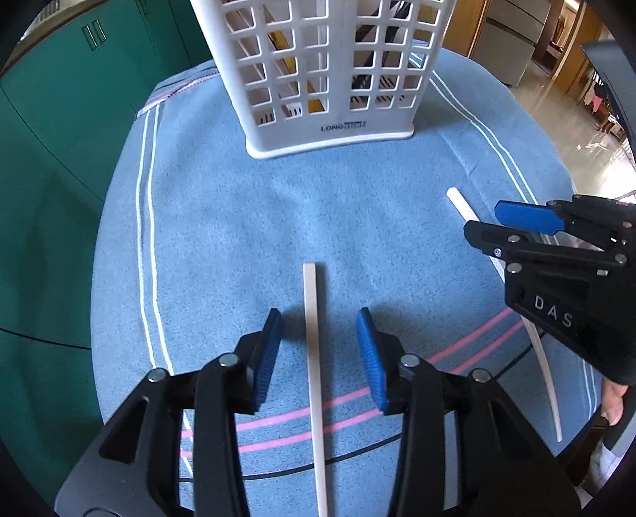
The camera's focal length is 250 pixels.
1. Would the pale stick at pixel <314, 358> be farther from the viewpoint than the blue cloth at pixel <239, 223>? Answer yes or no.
No
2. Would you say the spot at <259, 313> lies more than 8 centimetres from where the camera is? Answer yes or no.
Yes
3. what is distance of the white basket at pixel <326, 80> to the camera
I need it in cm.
12
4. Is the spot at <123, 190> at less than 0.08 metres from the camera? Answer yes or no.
No
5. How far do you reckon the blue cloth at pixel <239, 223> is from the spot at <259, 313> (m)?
0.06
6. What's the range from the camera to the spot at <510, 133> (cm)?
18
